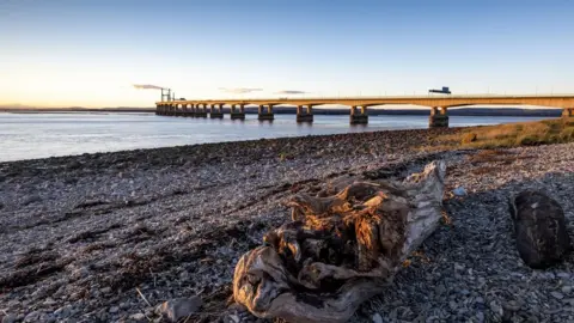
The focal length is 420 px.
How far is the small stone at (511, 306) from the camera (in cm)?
454.9
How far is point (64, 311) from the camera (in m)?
4.830
